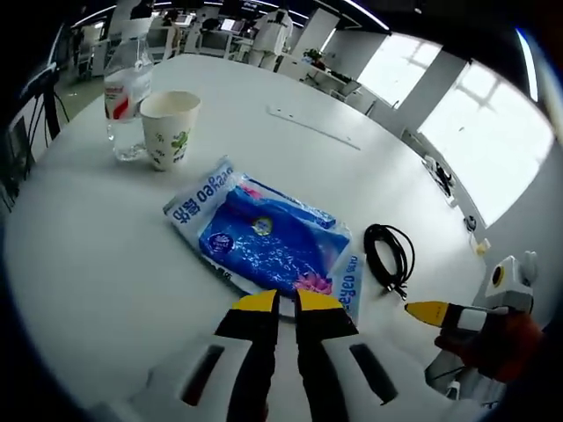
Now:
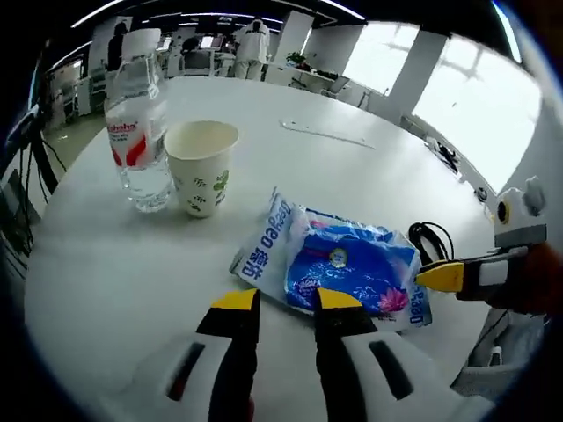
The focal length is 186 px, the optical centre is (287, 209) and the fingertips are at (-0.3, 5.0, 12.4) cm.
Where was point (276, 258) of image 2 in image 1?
[206, 211]
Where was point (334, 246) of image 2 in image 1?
[259, 213]
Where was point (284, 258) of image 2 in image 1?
[212, 213]
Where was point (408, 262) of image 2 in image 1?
[339, 251]
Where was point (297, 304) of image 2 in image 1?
[207, 253]
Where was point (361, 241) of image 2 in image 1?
[290, 216]
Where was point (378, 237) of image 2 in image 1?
[321, 223]
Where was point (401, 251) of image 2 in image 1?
[335, 238]
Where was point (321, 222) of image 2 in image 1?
[260, 193]
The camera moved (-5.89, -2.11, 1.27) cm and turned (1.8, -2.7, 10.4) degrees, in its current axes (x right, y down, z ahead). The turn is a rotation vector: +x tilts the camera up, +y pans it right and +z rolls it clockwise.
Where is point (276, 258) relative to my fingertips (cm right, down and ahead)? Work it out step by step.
Same point in image 1: (206, 211)
Lens distortion: too large to triangulate
Estimated depth ≈ 16.1 cm
Right of the camera = (x − centre x) × depth ÷ focal length = (276 − 287) × 16.1 ÷ 186 = -1.0 cm
Down from the camera = (y − centre y) × depth ÷ focal length = (258 − 209) × 16.1 ÷ 186 = 4.2 cm
Offset = (right, down, depth) − fingertips = (-1.0, 4.2, 16.1) − (-0.3, 5.0, 12.4) = (-0.7, -0.8, 3.7) cm
Is that point where the fingertips would close? no
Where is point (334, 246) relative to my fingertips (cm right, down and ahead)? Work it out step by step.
Same point in image 1: (259, 213)
Lens distortion: small
Corrected for the turn = (259, 213) rotated by (-1.8, 2.7, -10.4) degrees = (270, 223)
Parallax in x = 270 − 334 = -64 px
Pixels from centre = 270 − 287 = -17 px
Depth = (focal length × move right − pixels from centre × move ahead) ÷ parallax = (186 × (-5.89) − (-17) × 1.27) ÷ (-64) = (-1095.54 − (-21.59)) ÷ (-64) = -1073.95 ÷ (-64) = 16.8 cm
Right of the camera ≈ 4.5 cm
Down from the camera ≈ 3.5 cm
Offset = (right, down, depth) − fingertips = (4.5, 3.5, 16.8) − (-0.3, 5.0, 12.4) = (4.8, -1.5, 4.4) cm
Is that point where the fingertips would close? no
